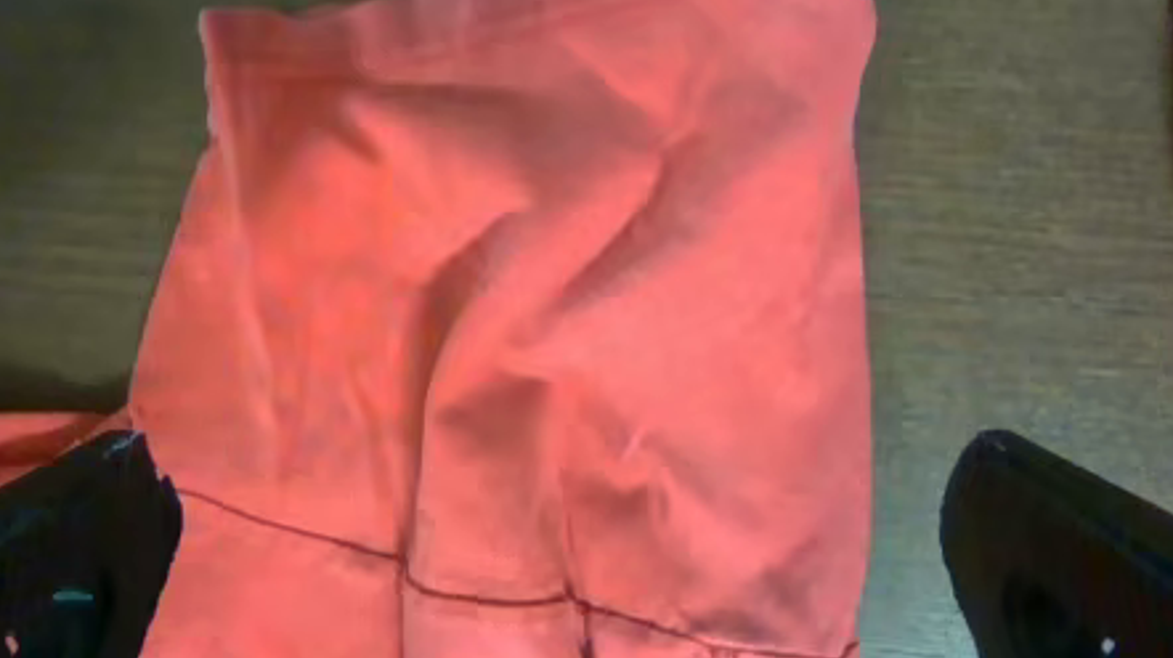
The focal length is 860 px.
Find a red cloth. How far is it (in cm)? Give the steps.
Location: (500, 409)
Opposite edges: (152, 309), (860, 313)
Apparent span = √((860 - 152)² + (313 - 309)²) = 708 px
Actual span ≈ 19.0 cm
Depth = focal length × actual span / apparent span = 860 × 19.0 / 708 = 23.1 cm
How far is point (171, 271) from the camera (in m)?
0.24
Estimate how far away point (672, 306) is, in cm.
20.7
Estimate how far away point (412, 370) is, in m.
0.23
